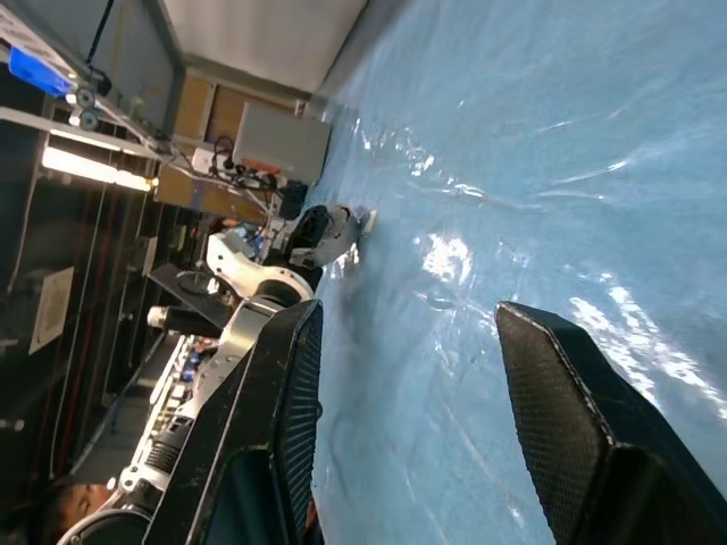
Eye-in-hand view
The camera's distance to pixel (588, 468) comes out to 2.5 inches.
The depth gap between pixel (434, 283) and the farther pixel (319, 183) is 21.9 inches.
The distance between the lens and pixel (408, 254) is 12.3 inches.
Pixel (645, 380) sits 4.9 inches from the camera.
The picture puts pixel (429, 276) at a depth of 10.6 inches.
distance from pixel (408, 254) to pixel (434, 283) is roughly 2.2 inches
